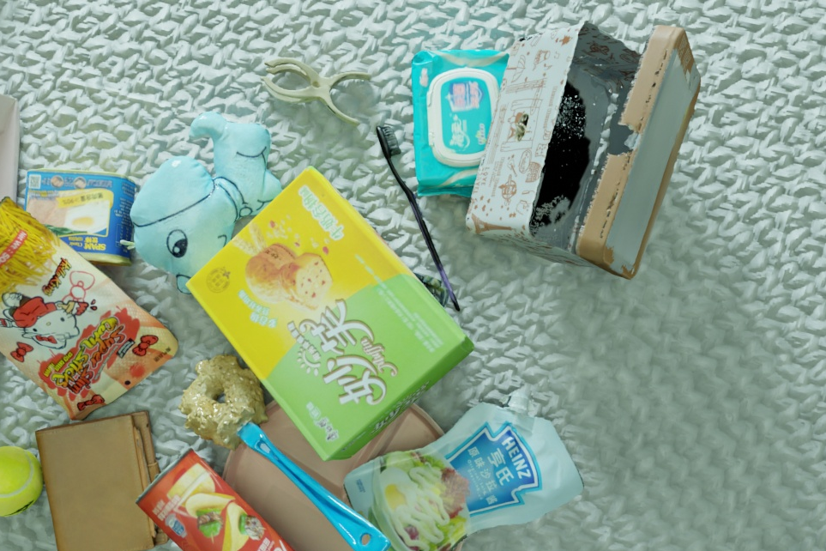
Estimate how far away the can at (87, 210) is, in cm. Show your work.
Edge pixels: (24, 192), (136, 191)
Actual span across the line of sight ≈ 10.6 cm
Span in the image = √((136 − 24)² + (192 − 191)²) = 112 px
Focal length ≈ 790 px
Distance from the camera = focal length × actual span / span in the image = 790 × 10.6 / 112 = 74.8 cm
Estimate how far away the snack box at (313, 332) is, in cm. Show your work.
Edge pixels: (246, 226), (405, 408)
Actual span across the line of sight ≈ 21.2 cm
Span in the image = √((405 − 246)² + (408 − 226)²) = 242 px
Distance from the camera = focal length × actual span / span in the image = 790 × 21.2 / 242 = 69.2 cm
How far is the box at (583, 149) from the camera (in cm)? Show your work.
Edge pixels: (674, 25), (607, 272)
Actual span across the line of sight ≈ 20.5 cm
Span in the image = √((674 − 607)² + (272 − 25)²) = 256 px
Distance from the camera = focal length × actual span / span in the image = 790 × 20.5 / 256 = 63.3 cm
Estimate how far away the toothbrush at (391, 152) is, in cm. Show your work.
Edge pixels: (385, 125), (456, 311)
Actual span across the line of sight ≈ 18.5 cm
Span in the image = √((456 − 385)² + (311 − 125)²) = 199 px
Distance from the camera = focal length × actual span / span in the image = 790 × 18.5 / 199 = 73.4 cm
